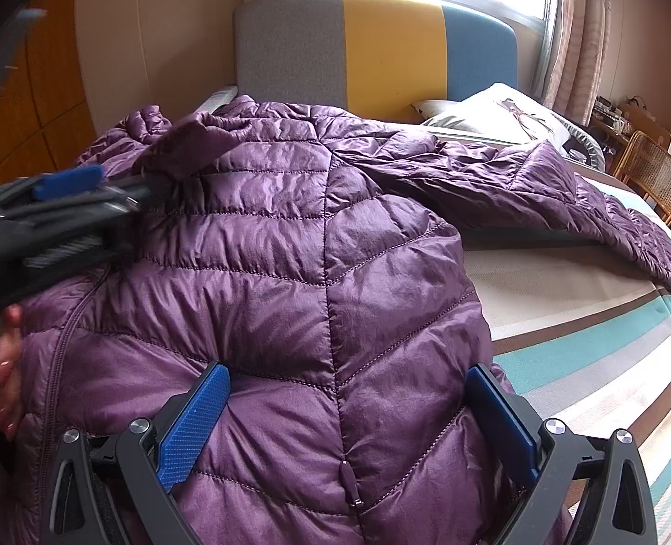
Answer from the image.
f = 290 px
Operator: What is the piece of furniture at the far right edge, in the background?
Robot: A wooden chair
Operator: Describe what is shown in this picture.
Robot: Robot grippers with blue pads are around a purple quilted jacket laid over a striped bed, with a multicoloured headboard and a curtain behind.
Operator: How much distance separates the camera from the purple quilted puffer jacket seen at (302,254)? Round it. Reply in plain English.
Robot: Somewhere near 0.12m.
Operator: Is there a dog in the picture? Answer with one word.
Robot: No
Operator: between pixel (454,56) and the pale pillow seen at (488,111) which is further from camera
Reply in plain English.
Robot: Pixel (454,56) is farther.
